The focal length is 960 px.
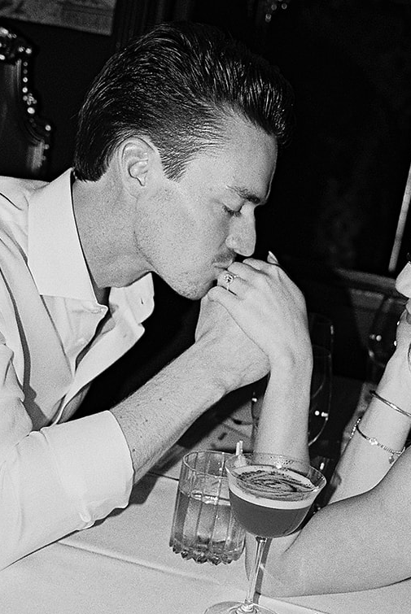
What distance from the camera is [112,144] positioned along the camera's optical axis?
5.77ft

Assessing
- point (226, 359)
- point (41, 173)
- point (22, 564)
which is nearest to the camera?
point (22, 564)

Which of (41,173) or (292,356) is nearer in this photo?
(292,356)

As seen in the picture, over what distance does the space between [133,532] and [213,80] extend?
788 millimetres

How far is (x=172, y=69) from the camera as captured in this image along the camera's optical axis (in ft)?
5.62

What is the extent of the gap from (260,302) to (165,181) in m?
0.31

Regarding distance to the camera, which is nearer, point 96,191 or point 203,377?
point 203,377

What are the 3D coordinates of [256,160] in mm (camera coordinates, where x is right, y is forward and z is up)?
(91, 1705, 259)

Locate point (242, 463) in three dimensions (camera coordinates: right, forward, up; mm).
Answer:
(48, 1242, -202)

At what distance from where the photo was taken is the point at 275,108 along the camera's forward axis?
1.74 m

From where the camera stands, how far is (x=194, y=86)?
1.69 meters

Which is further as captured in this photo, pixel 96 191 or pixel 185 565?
pixel 96 191

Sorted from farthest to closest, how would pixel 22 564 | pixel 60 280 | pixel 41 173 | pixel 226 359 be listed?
pixel 41 173 > pixel 60 280 > pixel 226 359 > pixel 22 564

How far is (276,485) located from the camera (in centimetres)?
122

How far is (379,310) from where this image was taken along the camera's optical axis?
2235 mm

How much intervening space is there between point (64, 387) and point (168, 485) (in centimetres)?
37

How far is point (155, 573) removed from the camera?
128cm

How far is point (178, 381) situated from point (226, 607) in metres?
0.35

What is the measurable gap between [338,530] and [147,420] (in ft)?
0.98

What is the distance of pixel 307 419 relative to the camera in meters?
1.51

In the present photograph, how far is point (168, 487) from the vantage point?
156cm

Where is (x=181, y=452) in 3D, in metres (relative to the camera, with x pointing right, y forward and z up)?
(-0.04, 1.73, -0.26)

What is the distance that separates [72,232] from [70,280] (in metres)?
0.09
